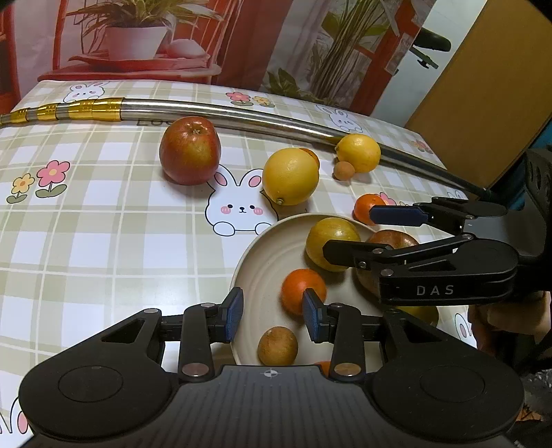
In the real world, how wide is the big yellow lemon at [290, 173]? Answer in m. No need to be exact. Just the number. 0.05
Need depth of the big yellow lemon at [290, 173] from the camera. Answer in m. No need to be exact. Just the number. 0.23
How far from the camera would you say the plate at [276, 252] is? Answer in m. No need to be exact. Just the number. 0.21
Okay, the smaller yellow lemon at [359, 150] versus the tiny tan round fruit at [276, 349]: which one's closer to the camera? tiny tan round fruit
